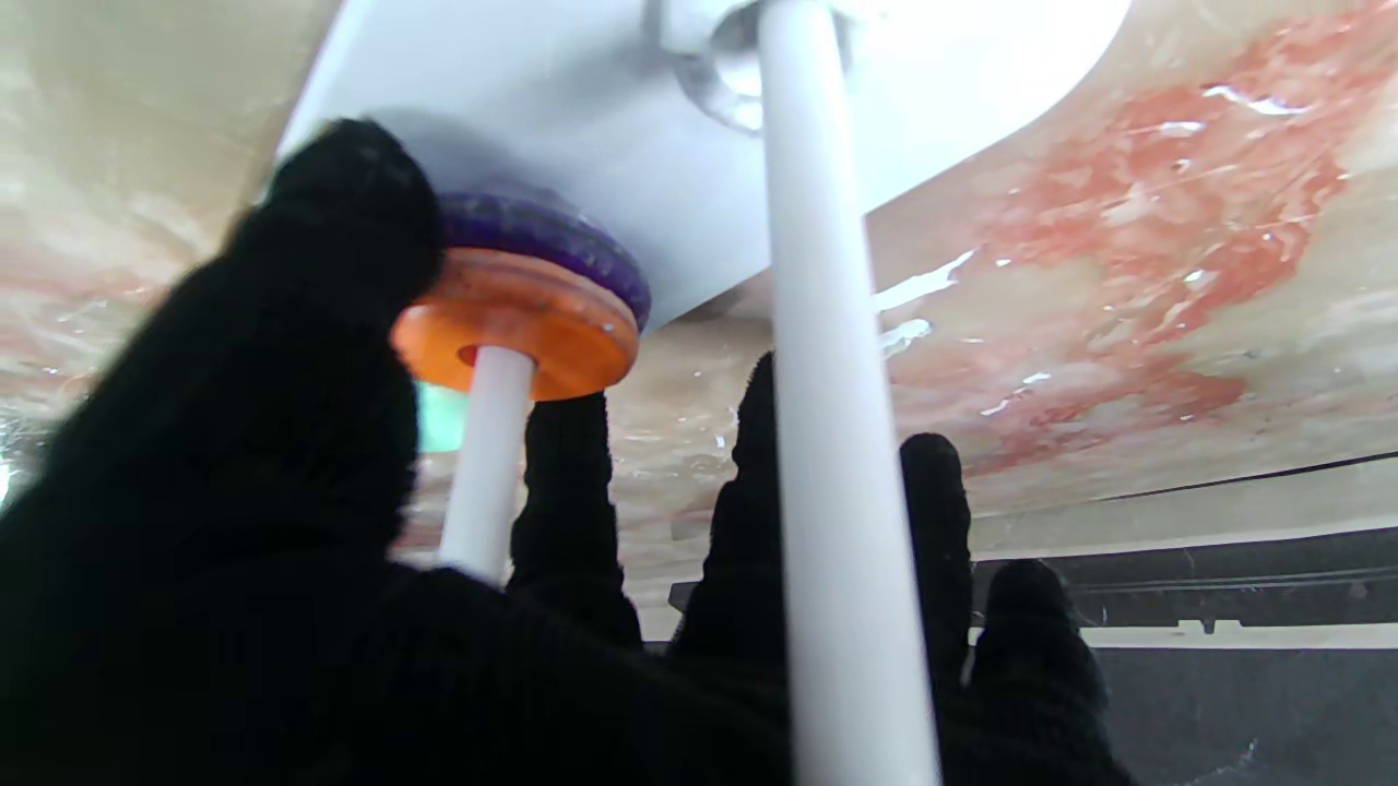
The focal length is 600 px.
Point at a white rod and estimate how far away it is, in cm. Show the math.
Position in the image: (477, 481)
Edges: (458, 459), (517, 469)
Span in the image = sqrt((517 - 458)**2 + (469 - 459)**2) = 60 px
Actual span ~ 1.1 cm
Depth = focal length * actual span / span in the image = 600 * 1.1 / 60 = 11.0 cm
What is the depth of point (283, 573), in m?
0.052
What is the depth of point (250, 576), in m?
0.051
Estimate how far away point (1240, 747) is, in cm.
32.4
